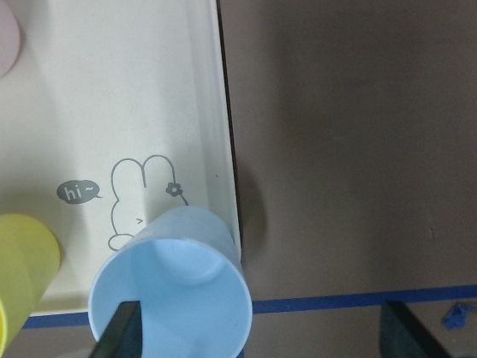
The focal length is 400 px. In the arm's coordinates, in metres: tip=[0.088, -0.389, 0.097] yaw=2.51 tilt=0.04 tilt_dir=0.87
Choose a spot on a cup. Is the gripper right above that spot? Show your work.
Cup: pixel (8, 253)
Where the gripper would land: (254, 227)
Gap right in the image ≈ -0.132 m
Gap up in the image ≈ 0.008 m (measured parallel to the ground, though from here the point appears below the landing spot)
Image right, in the arm's axes = (cos(yaw), sin(yaw)) = (cos(2.51), sin(2.51)) = (-0.807, 0.590)
Image up, in the arm's axes = (-sin(yaw), cos(yaw)) = (-0.590, -0.807)
Move = gap right × image right + gap up × image up = -0.132 × (-0.807, 0.590) + 0.008 × (-0.590, -0.807) = (0.102, -0.084) m
Target = tip + move = (0.088, -0.389) + (0.102, -0.084) = (0.190, -0.473) m
Length of the move = √(0.102² + (-0.084)²) = 0.132 m
Lined up (within 0.02 m)? 0.132 ≥ 0.02, so no
